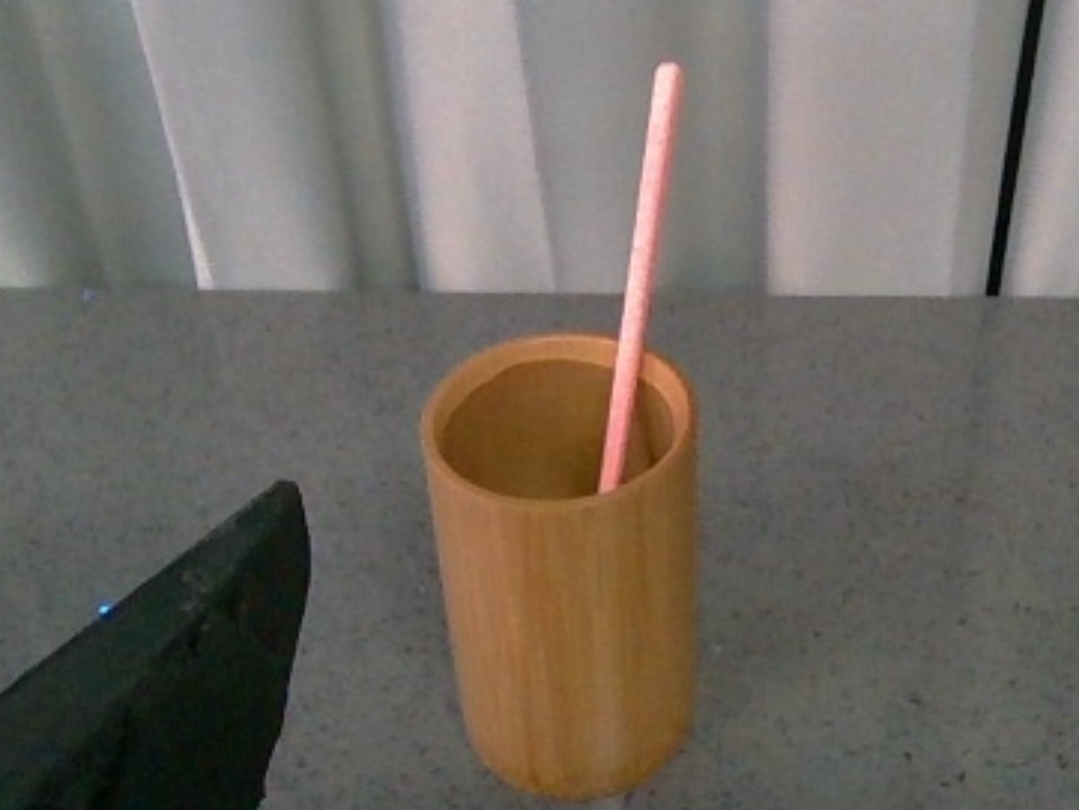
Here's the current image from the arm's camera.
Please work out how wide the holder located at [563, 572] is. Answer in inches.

roughly 3.0 inches

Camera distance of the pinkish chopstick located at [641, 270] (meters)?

Roughly 0.367 meters.

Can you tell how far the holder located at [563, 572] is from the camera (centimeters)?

Approximately 32.9 centimeters.

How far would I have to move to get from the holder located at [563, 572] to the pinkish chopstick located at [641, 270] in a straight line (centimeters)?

Roughly 9.4 centimeters.

